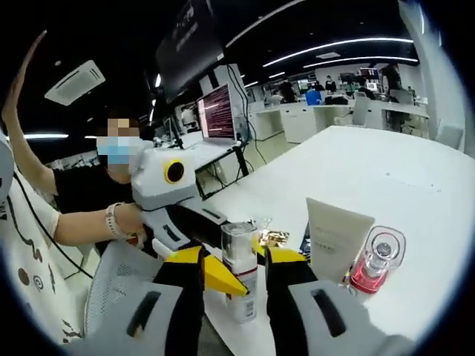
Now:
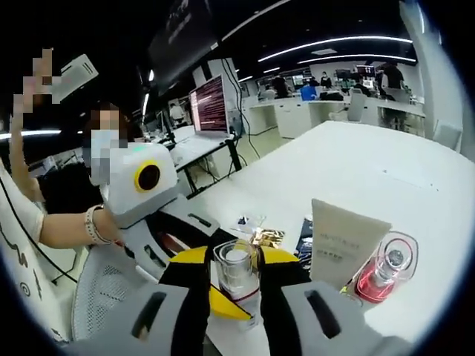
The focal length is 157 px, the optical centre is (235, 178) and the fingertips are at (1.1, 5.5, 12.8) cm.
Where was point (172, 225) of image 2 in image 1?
[188, 217]
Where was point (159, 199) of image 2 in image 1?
[180, 193]
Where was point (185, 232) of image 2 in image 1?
[198, 223]
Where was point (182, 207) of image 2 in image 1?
[197, 203]
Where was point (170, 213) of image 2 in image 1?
[187, 207]
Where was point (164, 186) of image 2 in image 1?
[187, 181]
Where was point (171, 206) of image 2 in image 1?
[188, 201]
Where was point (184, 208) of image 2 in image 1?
[198, 204]
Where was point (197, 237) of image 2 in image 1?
[208, 226]
